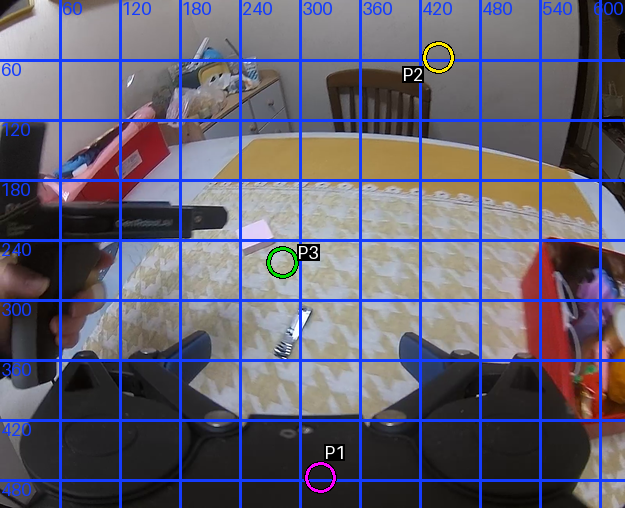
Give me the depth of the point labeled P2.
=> 79.7 cm
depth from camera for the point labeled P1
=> 4.1 cm
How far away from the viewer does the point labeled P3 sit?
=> 33.4 cm
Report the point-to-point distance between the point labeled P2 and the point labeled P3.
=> 105.0 cm
